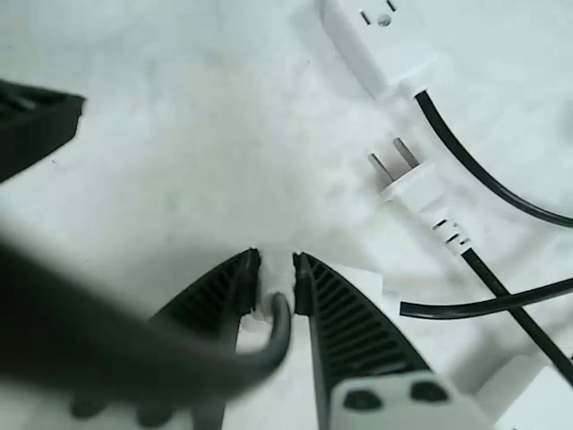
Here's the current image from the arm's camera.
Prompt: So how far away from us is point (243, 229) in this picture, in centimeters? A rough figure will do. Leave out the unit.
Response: 17

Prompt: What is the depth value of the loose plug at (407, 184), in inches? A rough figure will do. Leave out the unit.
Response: 6

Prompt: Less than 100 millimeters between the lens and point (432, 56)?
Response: No

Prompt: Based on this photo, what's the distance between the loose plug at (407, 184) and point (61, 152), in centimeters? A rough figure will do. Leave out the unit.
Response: 14

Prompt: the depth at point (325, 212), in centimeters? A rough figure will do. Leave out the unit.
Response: 17

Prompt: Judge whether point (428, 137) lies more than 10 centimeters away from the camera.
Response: Yes

